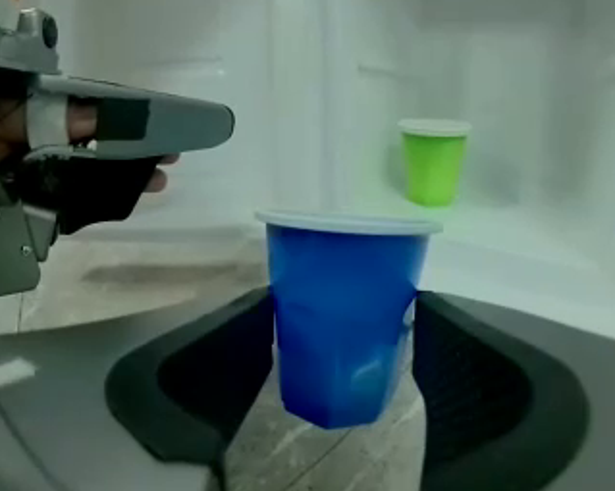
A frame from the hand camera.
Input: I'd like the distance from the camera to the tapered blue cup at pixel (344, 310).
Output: 89 millimetres.
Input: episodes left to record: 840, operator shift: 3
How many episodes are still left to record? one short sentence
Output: There are 840 episodes left to record.
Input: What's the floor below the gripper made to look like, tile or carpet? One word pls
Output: Tile
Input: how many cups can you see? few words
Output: Two cups
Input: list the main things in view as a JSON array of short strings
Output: ["blue cup", "green cup", "black gripper fingers", "grey handheld device", "hand"]
